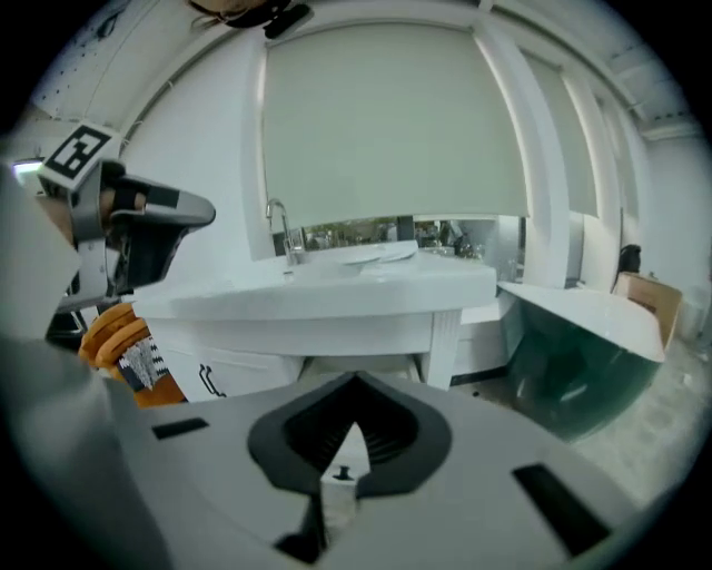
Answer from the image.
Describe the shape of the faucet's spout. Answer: The spout is a tall, thin tube that curves over at the top like a hook.
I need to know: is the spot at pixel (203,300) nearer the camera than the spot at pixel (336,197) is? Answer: Yes
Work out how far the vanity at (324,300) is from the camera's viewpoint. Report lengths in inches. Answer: 8.9
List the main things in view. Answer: A white counter with a faucet, windows with pale blinds, a hand-held gripper device, an orange item, a dark green object with a white top, and a cardboard box are in view.
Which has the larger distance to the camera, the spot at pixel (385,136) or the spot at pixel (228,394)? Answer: spot at pixel (385,136)
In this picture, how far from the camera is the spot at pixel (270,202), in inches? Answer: 19.7
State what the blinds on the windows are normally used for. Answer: They are normally used to block sunlight and give privacy.
